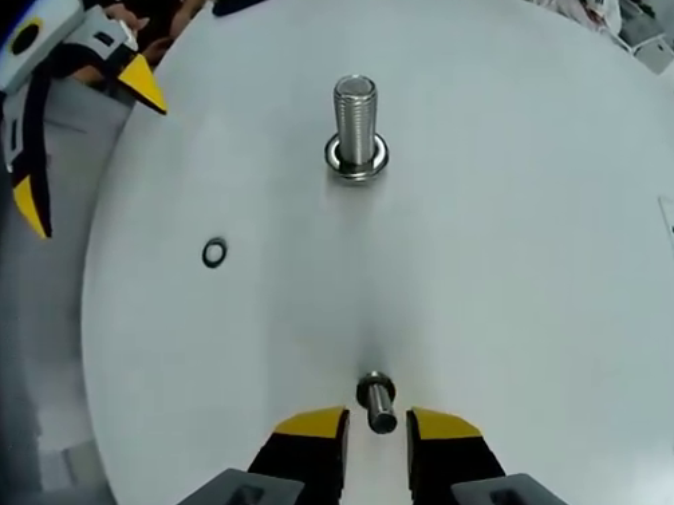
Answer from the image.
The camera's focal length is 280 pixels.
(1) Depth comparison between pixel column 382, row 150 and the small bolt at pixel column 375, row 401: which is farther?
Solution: That would be pixel column 382, row 150.
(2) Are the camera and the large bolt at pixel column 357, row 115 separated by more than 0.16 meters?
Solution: no
